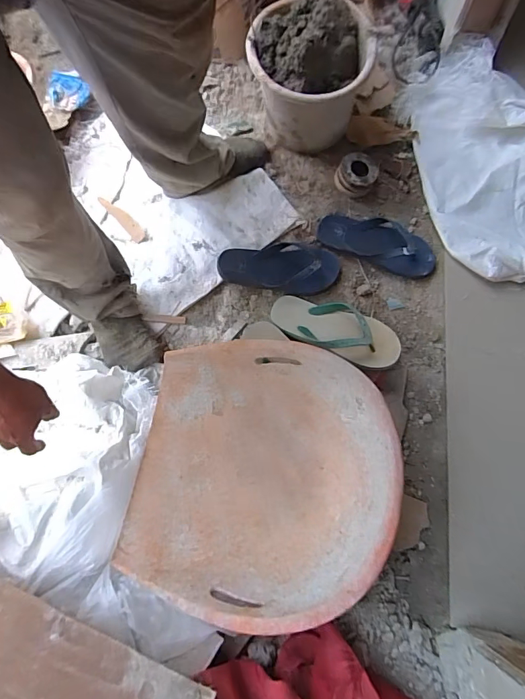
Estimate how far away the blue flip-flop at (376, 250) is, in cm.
91.8
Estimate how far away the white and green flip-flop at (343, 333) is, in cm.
84.5
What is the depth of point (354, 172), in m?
0.918
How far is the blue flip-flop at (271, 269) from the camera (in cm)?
89.4
